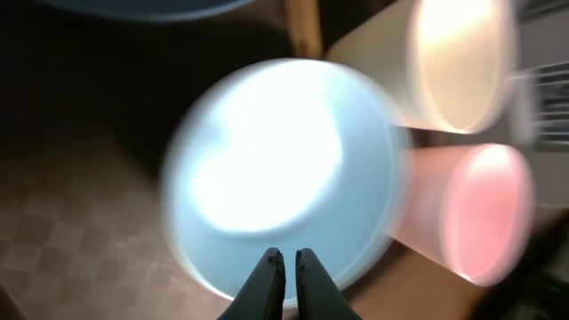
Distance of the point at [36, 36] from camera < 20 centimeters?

yes

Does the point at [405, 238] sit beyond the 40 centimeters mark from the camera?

no

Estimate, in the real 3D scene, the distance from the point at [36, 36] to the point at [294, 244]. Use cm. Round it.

Looks like 16 centimeters.

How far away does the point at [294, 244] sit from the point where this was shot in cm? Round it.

It's roughly 17 centimeters from the lens.

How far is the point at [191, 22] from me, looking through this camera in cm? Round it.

I'd estimate 16 centimeters.

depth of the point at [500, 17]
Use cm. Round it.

That's 15 centimeters.

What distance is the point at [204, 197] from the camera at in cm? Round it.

Close to 16 centimeters.

